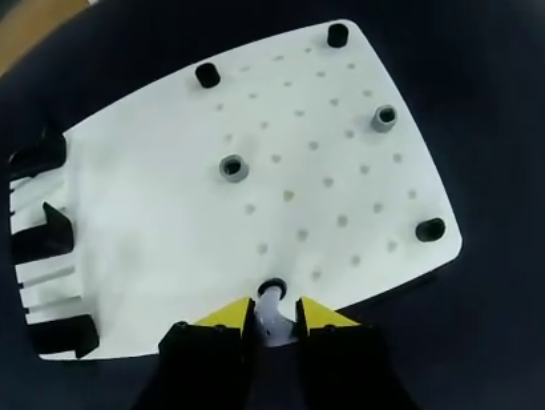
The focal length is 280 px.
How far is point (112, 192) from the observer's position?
149mm

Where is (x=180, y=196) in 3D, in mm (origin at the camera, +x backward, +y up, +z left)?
(-143, 4, 49)

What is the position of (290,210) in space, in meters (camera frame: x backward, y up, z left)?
(-0.136, -0.003, -0.009)

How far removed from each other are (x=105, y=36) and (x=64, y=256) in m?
0.185

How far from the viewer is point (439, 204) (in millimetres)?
128

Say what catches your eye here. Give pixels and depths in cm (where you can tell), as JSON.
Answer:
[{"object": "board", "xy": [318, 155], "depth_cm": 13.9}, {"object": "earbud", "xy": [271, 292]}]

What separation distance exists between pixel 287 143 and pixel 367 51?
0.262 ft

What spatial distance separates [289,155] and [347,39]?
8.7 cm

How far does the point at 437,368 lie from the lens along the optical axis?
4.69 inches

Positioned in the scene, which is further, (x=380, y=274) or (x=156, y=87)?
(x=156, y=87)

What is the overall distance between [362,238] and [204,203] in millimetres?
81

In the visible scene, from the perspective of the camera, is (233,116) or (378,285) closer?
(378,285)

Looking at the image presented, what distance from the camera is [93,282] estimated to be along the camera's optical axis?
5.57 inches

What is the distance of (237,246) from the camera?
5.35 inches

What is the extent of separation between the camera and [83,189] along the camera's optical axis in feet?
0.498

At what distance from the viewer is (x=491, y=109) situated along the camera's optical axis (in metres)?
0.137

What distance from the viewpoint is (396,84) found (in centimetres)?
14.6

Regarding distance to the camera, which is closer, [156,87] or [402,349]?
[402,349]
